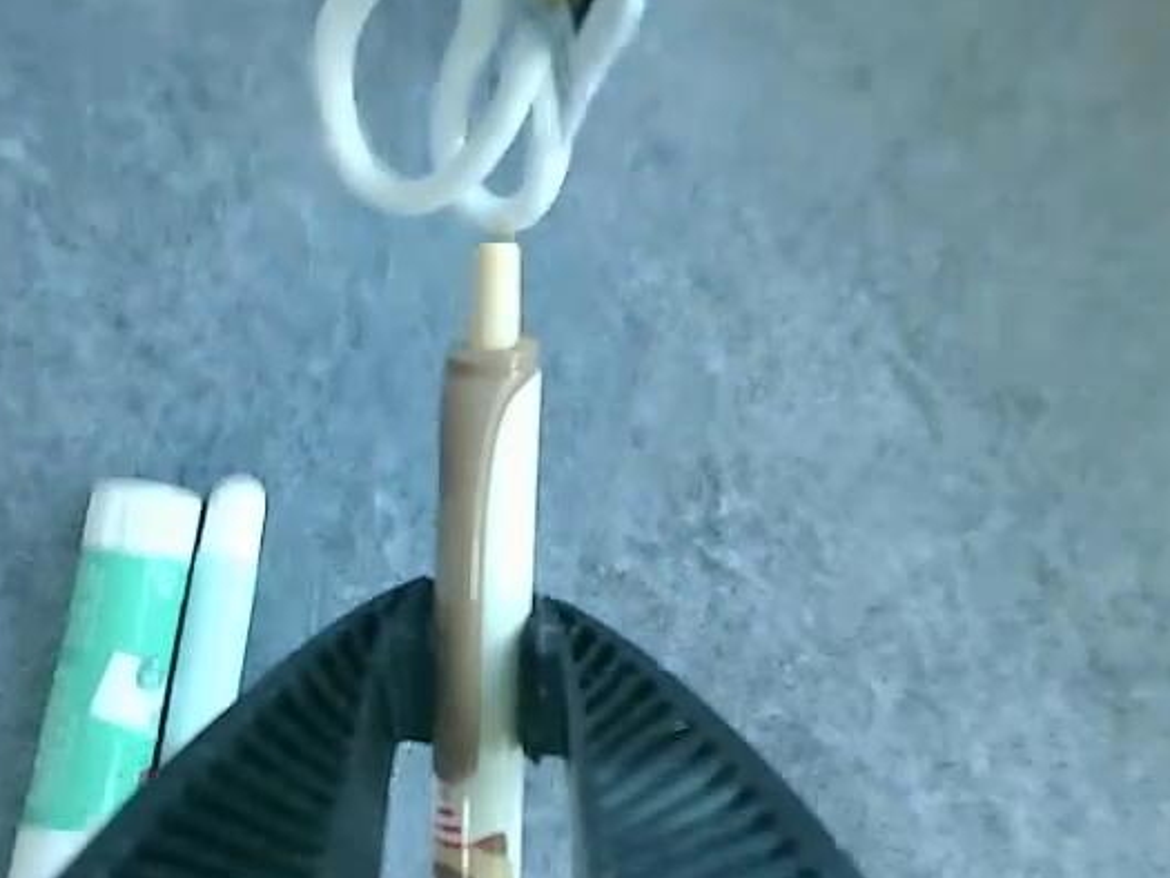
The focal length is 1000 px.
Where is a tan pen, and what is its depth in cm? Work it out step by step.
Location: (475, 491)
Endpoints: (436, 596), (532, 600)
Size in the image = √((532 − 436)² + (600 − 596)²) = 96 px
True size ≈ 1.2 cm
Depth = focal length × true size / size in the image = 1000 × 1.2 / 96 = 12.5 cm
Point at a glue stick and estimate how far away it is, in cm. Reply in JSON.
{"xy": [103, 667], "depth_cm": 17.5}
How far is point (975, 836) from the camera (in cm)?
21.9
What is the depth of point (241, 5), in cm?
22.5
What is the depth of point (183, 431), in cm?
20.3
